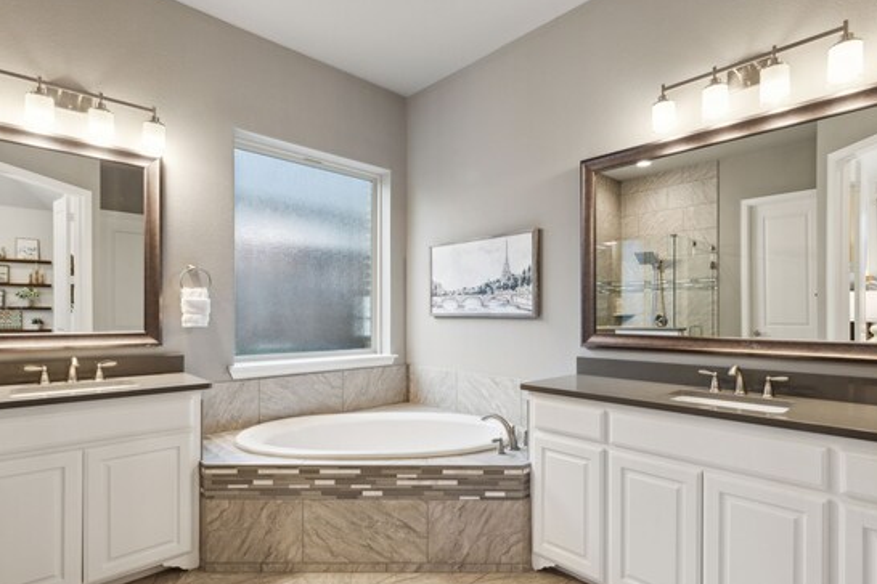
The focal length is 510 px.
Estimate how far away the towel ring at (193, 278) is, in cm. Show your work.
Endpoints: (178, 276), (211, 276)
True span ≈ 17.2 cm
Span in the image = 211 - 178 = 33 px
Distance = focal length × true span / span in the image = 510 × 17.2 / 33 = 265.8 cm
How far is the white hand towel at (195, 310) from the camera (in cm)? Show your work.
Endpoints: (195, 287), (195, 328)
True span ≈ 20.6 cm
Span in the image = 328 - 287 = 41 px
Distance = focal length × true span / span in the image = 510 × 20.6 / 41 = 256.2 cm
